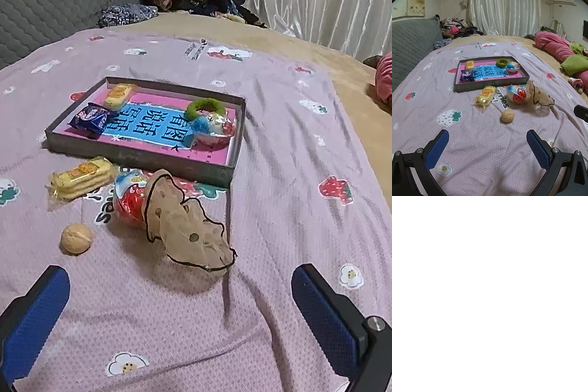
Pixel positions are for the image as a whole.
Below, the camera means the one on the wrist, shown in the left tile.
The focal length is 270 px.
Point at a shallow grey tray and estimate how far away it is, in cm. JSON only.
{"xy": [140, 161], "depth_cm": 37.8}
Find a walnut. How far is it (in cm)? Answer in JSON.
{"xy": [75, 232], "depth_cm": 25.7}
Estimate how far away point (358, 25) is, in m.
1.85
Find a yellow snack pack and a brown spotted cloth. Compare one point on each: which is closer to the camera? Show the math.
Yellow snack pack: at (81, 175), depth ≈ 32.4 cm
Brown spotted cloth: at (185, 225), depth ≈ 22.9 cm
Comparison: 22.9 < 32.4
Closer: brown spotted cloth
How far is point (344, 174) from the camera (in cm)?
40.0
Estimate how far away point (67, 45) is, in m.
0.77
